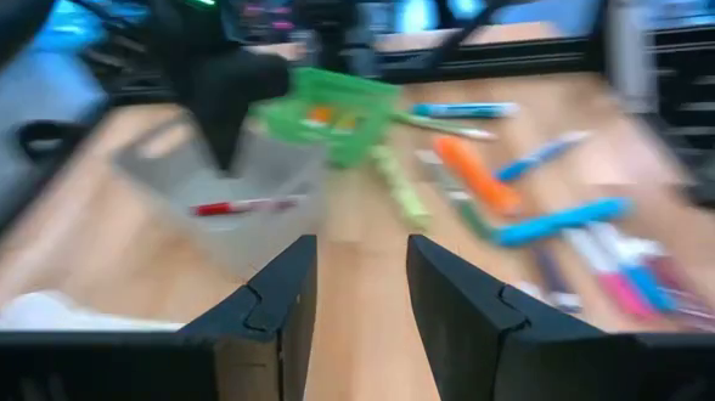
[request] How much farther forward along the gripper's axis is the grey bin at (243, 238) than the fingertips?
[reply] 18.2 cm
[request] Along the approach axis only, how far from the fingertips to the red marker at (235, 207)?
[reply] 29.7 cm
[request] Is the tool tip left of the red marker at (235, 207)? Write 1 for yes and 0 for no.
[reply] 0
